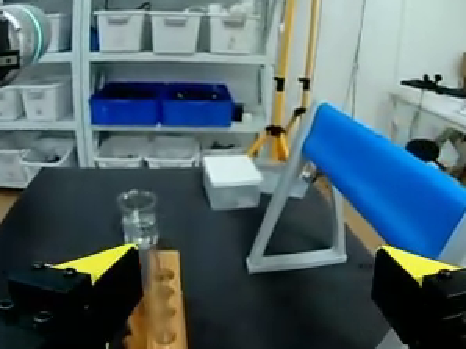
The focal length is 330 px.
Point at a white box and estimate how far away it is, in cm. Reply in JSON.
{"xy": [230, 176], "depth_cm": 66.3}
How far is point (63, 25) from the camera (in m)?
1.67
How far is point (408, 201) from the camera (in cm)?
22.7
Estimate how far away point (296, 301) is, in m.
0.42
